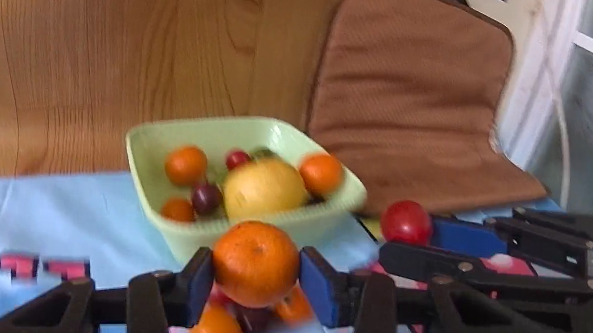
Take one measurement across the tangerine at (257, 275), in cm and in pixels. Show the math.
Real span ≈ 3.6 cm
Opposite edges: (253, 221), (260, 308)
Span in the image = √((260 − 253)² + (308 − 221)²) = 87 px
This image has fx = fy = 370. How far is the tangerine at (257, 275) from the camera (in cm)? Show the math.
Depth = focal length × real span / span in the image = 370 × 3.6 / 87 = 15.3 cm
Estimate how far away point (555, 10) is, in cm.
44.3
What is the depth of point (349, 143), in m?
0.459
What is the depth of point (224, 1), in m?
0.345
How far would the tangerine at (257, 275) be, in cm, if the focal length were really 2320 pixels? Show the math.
Depth = focal length × real span / span in the image = 2320 × 3.6 / 87 = 96.0 cm
